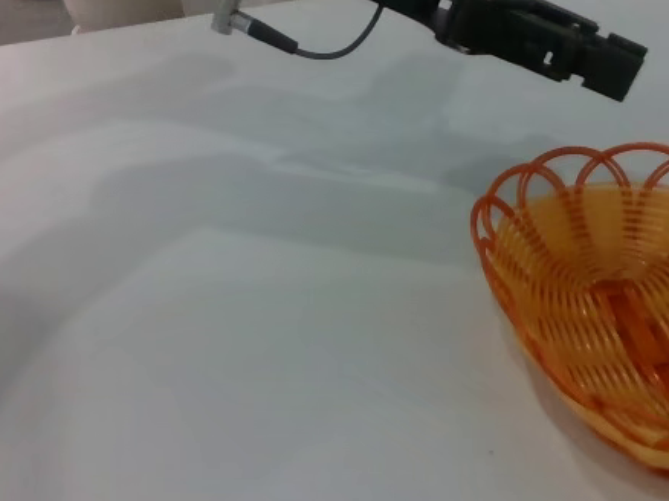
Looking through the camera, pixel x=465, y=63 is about 617 mm away.
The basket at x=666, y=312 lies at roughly 375 mm from the camera.
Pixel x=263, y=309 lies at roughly 414 mm from the camera.
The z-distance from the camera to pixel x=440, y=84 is 593 mm.
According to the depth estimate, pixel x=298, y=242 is 456 mm from the camera.
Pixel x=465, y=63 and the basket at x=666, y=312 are 289 mm apart.
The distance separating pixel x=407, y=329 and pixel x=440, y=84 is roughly 248 mm.
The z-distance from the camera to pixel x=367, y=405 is 356 mm.
